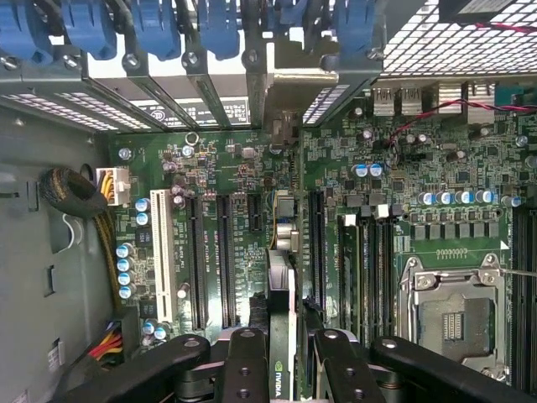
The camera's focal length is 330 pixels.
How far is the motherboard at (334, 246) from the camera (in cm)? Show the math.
Real size ≈ 27.0 cm
Edges: (119, 246), (513, 246)
Size in pixels = 513 - 119 = 394 px
Distance from the camera = focal length · real size / size in pixels = 330 · 27.0 / 394 = 22.6 cm
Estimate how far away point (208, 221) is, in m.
0.222
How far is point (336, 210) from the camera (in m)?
0.225
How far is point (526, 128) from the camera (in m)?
0.227
